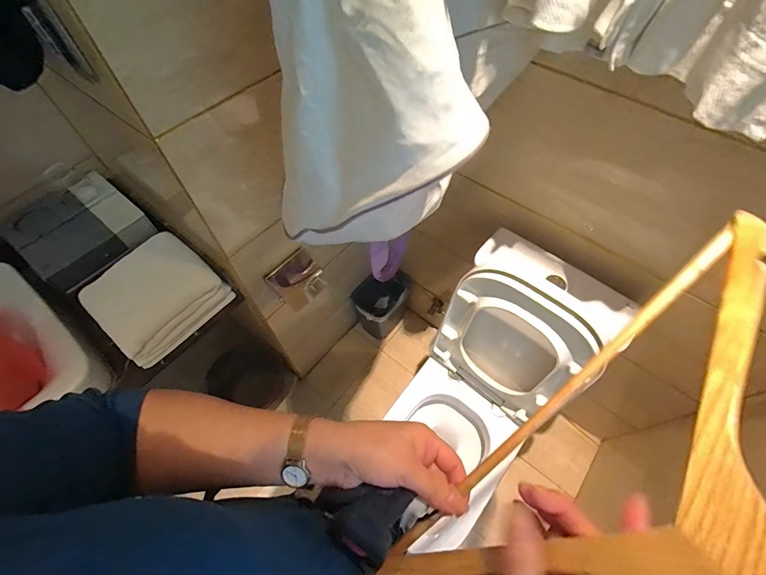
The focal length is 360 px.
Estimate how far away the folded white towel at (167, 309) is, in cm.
85.9
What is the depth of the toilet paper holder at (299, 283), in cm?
98.2
